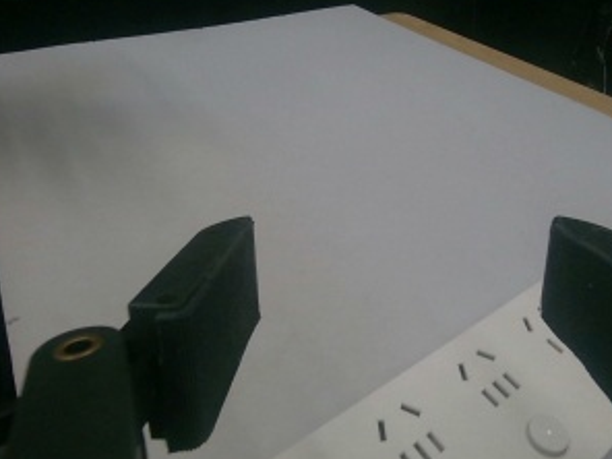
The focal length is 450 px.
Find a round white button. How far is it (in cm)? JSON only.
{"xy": [546, 431], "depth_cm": 16.3}
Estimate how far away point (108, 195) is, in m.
0.31
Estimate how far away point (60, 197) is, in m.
0.30
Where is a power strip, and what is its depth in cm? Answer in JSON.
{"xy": [497, 402], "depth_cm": 17.2}
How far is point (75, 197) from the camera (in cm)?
30.3
